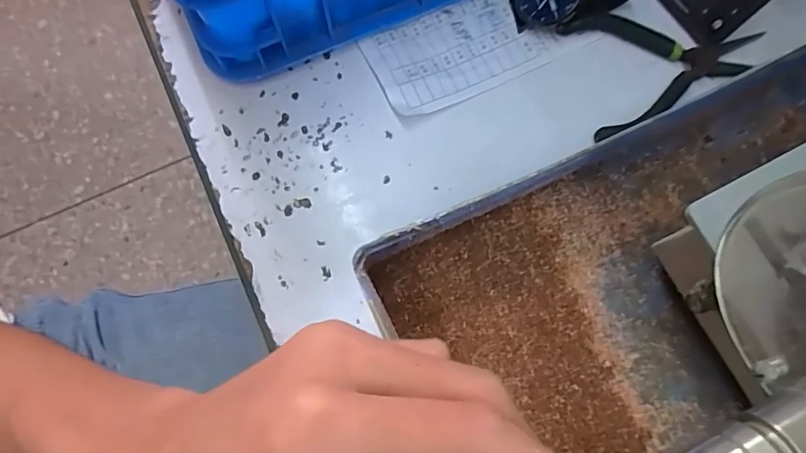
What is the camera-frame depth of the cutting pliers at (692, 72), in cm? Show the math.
Edges: (557, 29), (762, 33)
True size across the line of sight ≈ 12.7 cm
Size in pixels = √((762 − 557)² + (33 − 29)²) = 205 px
Focal length ≈ 480 px
Depth = focal length × true size ÷ size in pixels = 480 × 12.7 ÷ 205 = 29.7 cm
